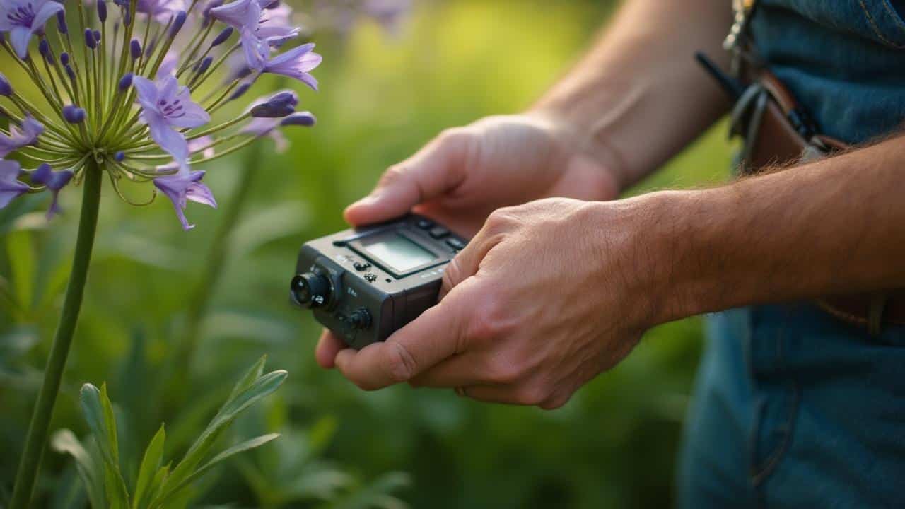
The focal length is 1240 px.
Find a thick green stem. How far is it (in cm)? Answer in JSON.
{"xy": [58, 343], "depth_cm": 58.6}
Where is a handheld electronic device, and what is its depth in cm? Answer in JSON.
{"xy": [373, 276], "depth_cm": 67.6}
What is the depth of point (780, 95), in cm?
73.0
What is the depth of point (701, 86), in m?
0.855
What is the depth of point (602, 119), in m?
0.847
